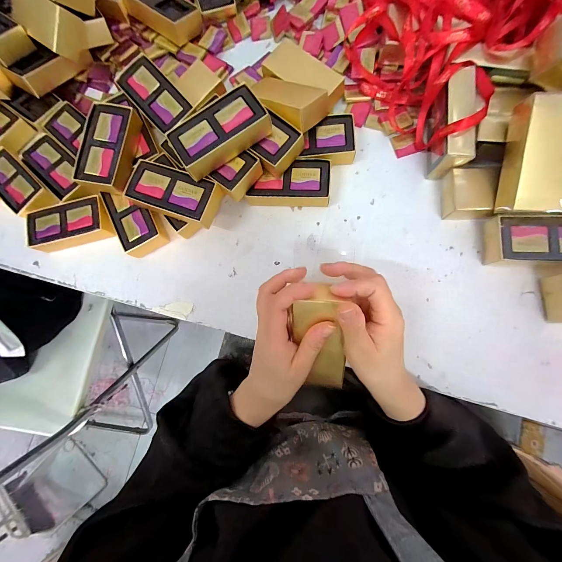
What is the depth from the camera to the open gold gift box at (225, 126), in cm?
32.0
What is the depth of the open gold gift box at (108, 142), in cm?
36.4
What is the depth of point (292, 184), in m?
0.352
